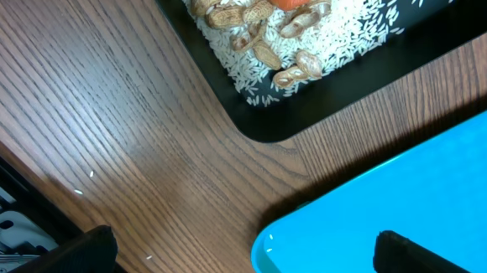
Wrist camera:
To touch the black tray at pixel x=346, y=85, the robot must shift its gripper 0.066 m right, 0.029 m up and 0.106 m forward.
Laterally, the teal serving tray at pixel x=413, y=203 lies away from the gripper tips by 0.159 m right.
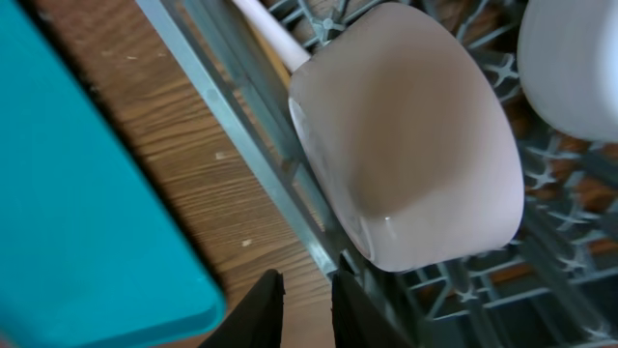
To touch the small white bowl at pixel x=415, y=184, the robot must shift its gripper 0.039 m right, 0.021 m up and 0.029 m forward.
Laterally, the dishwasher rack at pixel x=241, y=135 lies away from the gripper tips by 0.029 m left.
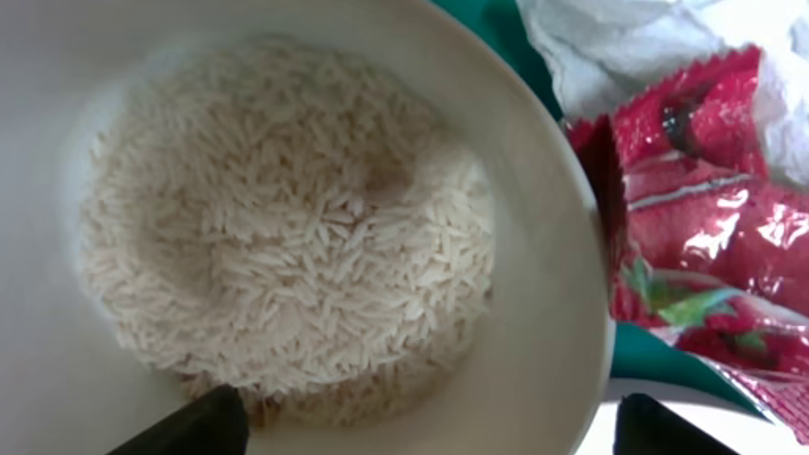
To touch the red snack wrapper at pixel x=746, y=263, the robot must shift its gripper 0.048 m right, 0.034 m up and 0.004 m back.
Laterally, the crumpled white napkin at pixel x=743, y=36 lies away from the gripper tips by 0.050 m right.
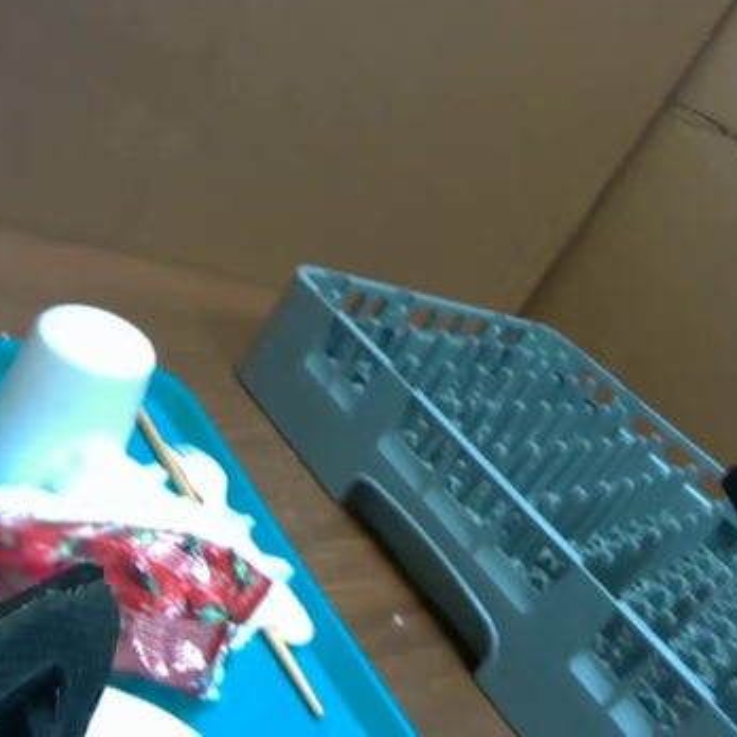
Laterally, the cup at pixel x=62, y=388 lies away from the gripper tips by 0.177 m left.
